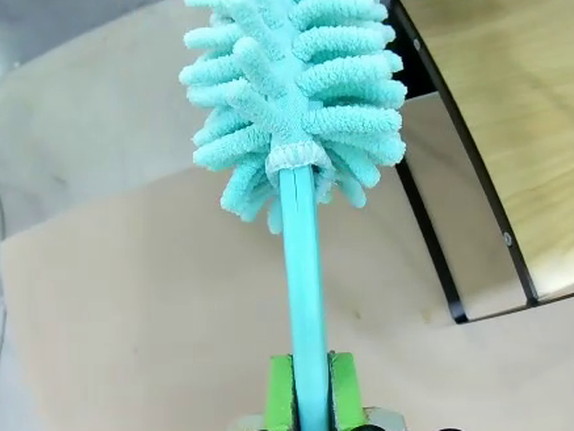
Query: the depth at the point at (533, 93)?
Result: 9.9 inches.
Query: the depth at the point at (436, 408)?
Result: 14.0 inches.
Query: What's the depth to the point at (514, 404)?
Result: 13.7 inches.
